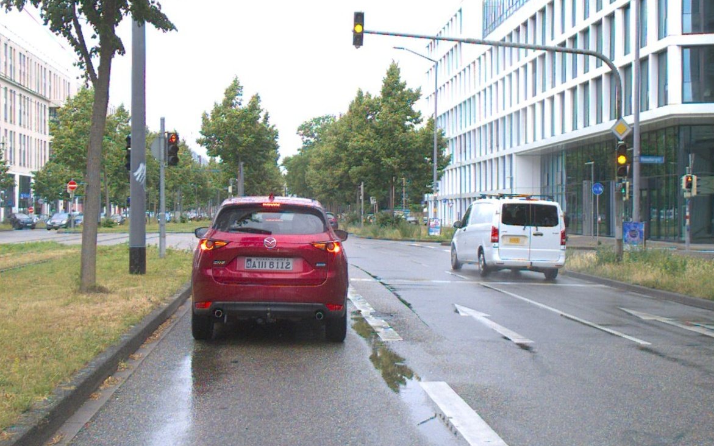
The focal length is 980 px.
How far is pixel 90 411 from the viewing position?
7.37 m

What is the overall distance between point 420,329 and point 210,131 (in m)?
57.4

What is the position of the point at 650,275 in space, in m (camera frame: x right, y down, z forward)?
(6.42, 1.09, 22.03)

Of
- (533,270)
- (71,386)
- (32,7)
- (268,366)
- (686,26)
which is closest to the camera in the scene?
(71,386)

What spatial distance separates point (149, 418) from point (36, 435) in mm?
1361

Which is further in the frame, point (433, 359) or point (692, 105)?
point (692, 105)

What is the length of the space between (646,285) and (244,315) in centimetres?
1218

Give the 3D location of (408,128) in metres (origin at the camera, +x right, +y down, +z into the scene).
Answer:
(3.71, -6.50, 71.19)

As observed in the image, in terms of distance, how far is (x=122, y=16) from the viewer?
16.1 meters

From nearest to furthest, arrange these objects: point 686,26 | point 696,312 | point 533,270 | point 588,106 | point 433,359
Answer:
point 433,359 < point 696,312 < point 533,270 < point 686,26 < point 588,106

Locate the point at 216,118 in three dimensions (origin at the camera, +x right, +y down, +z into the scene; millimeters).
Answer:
(-9885, -6999, 68676)

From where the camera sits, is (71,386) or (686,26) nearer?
(71,386)

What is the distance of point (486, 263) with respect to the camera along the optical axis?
24.2 m

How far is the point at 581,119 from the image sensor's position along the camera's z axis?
68.0 metres

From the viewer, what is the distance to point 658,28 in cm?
5464

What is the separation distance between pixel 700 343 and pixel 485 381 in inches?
175

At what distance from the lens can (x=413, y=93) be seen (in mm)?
69815

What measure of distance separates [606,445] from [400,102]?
212 feet

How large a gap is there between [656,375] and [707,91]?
45905 mm

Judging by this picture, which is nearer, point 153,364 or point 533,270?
point 153,364

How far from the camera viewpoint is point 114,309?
12.8 meters

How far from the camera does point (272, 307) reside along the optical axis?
10.8 m

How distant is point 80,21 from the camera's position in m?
15.2
